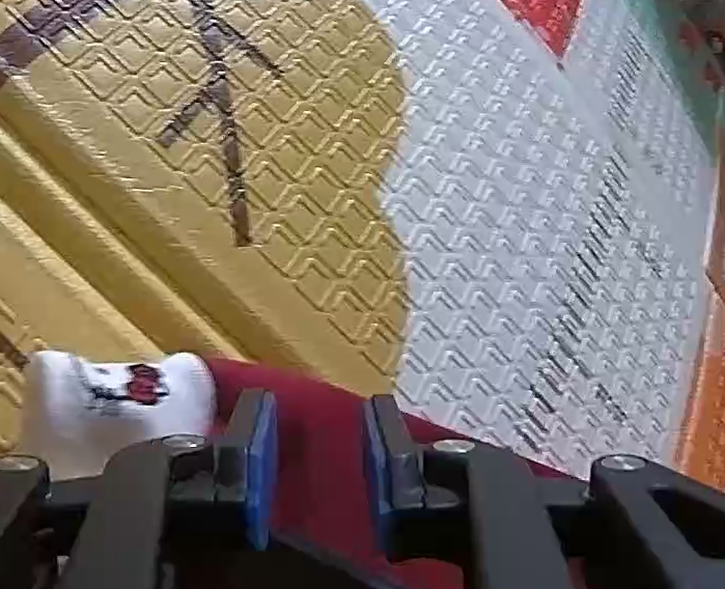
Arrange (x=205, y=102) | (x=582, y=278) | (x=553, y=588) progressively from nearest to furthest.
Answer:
(x=553, y=588)
(x=205, y=102)
(x=582, y=278)

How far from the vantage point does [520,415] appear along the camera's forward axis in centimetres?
31.5

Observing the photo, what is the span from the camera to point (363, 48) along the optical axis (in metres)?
0.32

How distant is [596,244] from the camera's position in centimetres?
39.3

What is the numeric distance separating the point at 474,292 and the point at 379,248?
0.05 m

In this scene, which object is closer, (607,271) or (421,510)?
(421,510)

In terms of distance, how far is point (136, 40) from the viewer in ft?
0.82

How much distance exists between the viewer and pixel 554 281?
357 mm

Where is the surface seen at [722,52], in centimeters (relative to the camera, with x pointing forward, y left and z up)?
(69.0, -36.5, 23.4)

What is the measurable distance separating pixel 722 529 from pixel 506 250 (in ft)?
0.87

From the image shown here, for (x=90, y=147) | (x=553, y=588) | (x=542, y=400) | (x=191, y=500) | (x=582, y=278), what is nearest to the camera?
(x=553, y=588)

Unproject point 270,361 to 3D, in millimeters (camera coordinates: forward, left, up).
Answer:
(246, 29, -22)

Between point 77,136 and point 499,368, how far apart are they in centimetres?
18.8

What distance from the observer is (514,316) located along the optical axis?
0.33m

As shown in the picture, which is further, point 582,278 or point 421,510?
point 582,278

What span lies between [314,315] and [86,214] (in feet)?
0.27

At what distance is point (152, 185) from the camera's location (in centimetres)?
23.7

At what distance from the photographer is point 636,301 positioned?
1.322ft

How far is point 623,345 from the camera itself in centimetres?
38.3

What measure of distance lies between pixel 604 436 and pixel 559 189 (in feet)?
0.41

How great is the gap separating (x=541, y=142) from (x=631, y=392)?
13.5cm

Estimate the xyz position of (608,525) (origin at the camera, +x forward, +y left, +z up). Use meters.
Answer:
(0.084, -0.028, -0.027)
